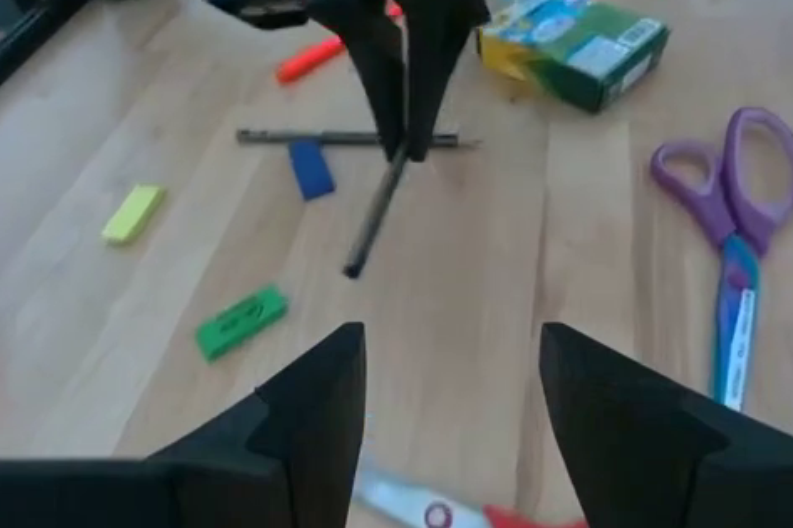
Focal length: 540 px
lateral offset of the red-handled scissors near (466, 527) from the gripper fingers, in meters? Answer in JSON. Use signs: + is right.
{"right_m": 0.013}
Test item: indicate whether the green eraser near (259, 310) is located left or right of the gripper. Answer in JSON.
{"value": "left"}
please estimate depth for the yellow eraser near (128, 222)
(in meters) Answer in JSON.
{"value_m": 0.342}
Distance from the end of the fingers to the blue eraser near (307, 156), please. (in meters) Answer in JSON.
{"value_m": 0.269}
